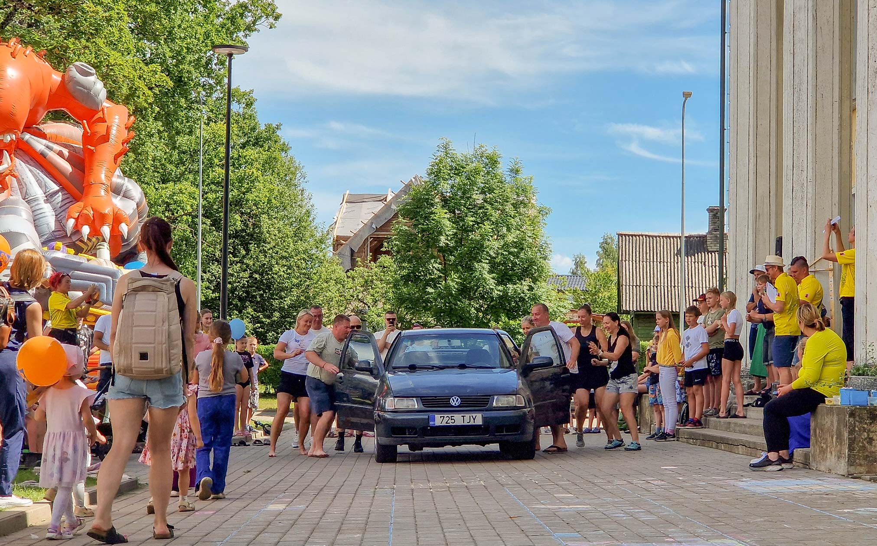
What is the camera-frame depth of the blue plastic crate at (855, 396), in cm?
1078.1
